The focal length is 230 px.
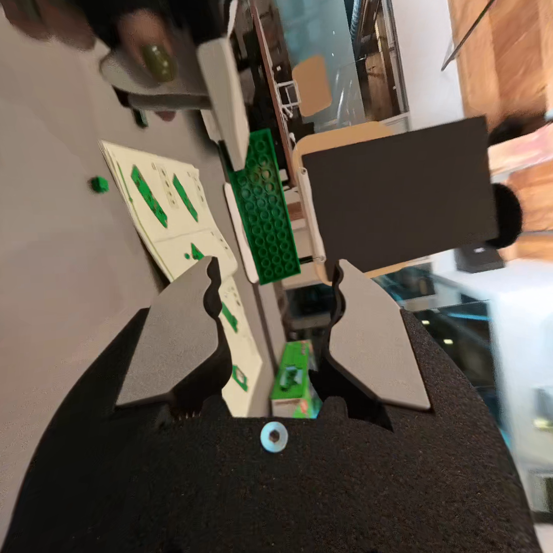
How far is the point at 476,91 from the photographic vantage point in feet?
10.04

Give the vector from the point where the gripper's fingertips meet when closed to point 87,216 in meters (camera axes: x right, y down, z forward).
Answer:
(-0.151, -0.038, 0.042)

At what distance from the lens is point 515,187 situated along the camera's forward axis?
121.02 inches

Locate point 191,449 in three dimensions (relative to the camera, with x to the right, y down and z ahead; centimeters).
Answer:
(-1.7, 3.5, 4.7)

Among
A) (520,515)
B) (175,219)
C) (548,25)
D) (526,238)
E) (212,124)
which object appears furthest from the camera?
(526,238)

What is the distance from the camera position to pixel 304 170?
0.49 m

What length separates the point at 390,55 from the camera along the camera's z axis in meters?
3.38

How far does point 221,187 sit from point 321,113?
4.05 meters

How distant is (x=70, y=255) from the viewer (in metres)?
0.17

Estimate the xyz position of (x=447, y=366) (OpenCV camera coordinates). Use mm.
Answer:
(50, 27, 68)

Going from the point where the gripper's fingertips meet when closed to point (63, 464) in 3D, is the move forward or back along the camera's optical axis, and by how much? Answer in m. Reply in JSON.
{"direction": "back", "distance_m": 0.095}

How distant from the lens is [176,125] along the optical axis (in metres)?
0.35

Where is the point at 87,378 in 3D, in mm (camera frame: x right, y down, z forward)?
(-52, 28, 64)

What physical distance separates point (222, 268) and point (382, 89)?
4681 millimetres

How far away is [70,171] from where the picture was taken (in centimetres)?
17.9

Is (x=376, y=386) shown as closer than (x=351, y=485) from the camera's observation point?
No

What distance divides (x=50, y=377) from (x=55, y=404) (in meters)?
0.02

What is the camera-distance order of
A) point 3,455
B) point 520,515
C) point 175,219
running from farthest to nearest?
point 175,219, point 3,455, point 520,515

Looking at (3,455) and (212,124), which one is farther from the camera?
(212,124)

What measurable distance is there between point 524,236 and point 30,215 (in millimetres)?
4577

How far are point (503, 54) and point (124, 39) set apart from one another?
4740 mm

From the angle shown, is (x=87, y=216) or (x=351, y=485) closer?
(x=351, y=485)

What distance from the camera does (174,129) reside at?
0.34 m

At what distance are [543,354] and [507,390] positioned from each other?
50.9 cm

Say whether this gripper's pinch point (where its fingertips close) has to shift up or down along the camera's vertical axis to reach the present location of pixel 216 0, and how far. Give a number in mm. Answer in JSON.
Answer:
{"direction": "up", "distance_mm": 101}

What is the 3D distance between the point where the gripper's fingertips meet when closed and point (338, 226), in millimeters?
417

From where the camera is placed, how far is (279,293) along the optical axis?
4.07 metres
